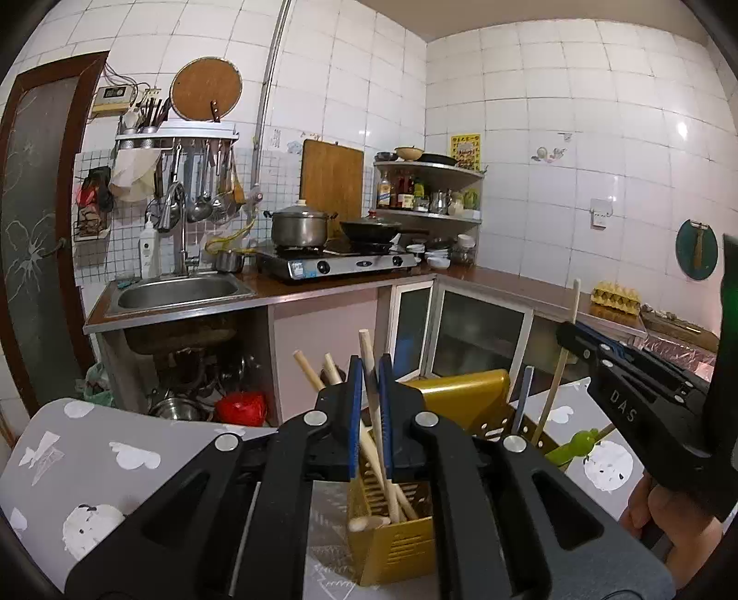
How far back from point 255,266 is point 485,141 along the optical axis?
17.2in, approximately.

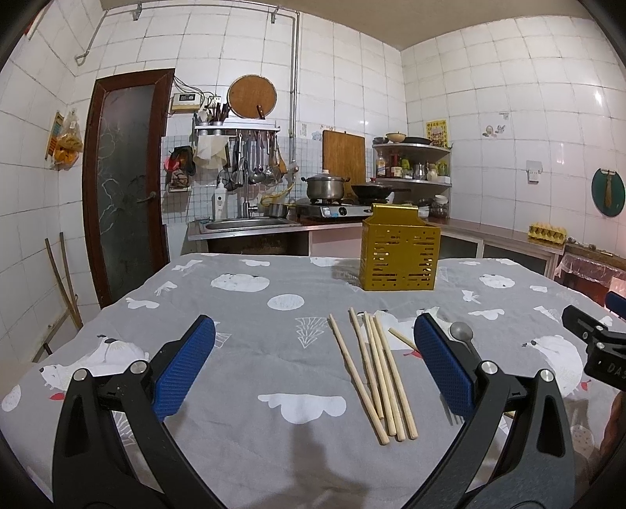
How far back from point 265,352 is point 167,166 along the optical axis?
40.7in, approximately.

